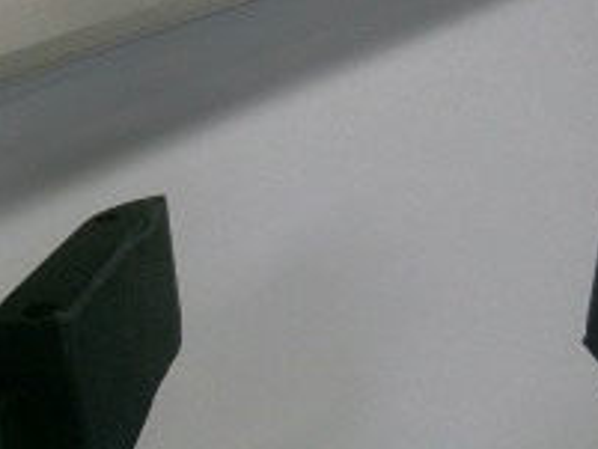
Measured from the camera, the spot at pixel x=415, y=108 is 25.3 centimetres away.
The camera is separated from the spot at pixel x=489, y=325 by 20.6 centimetres.
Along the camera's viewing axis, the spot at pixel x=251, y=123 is 23.5 centimetres out.
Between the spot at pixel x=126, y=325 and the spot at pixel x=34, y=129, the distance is 14.9 centimetres.
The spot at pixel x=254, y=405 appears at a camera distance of 18.0 centimetres.
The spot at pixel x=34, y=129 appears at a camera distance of 21.7 centimetres.
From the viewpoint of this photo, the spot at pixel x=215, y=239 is 20.7 centimetres away.
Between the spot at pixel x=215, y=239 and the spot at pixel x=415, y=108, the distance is 9.9 centimetres.
